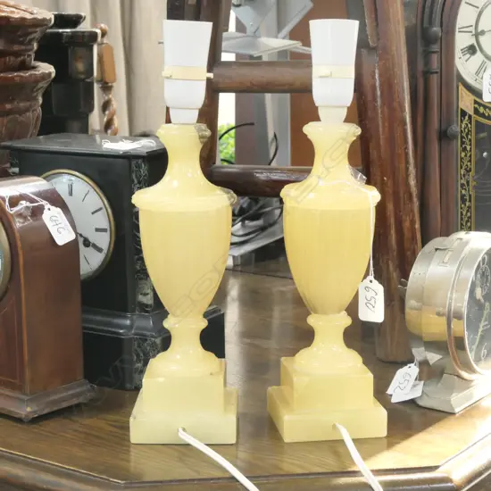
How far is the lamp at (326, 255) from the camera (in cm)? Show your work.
Edge pixels: (312, 21), (328, 439)
True size ≈ 39.6 cm
Apparent size = √((328 - 312)² + (439 - 21)²) = 418 px
Focal length ≈ 1440 px
Distance from the camera = focal length × true size / apparent size = 1440 × 39.6 / 418 = 136.4 cm
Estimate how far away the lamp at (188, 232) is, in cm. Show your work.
Edge pixels: (180, 21), (180, 443)
True size ≈ 39.7 cm
Apparent size = 443 - 21 = 422 px
Distance from the camera = focal length × true size / apparent size = 1440 × 39.7 / 422 = 135.5 cm
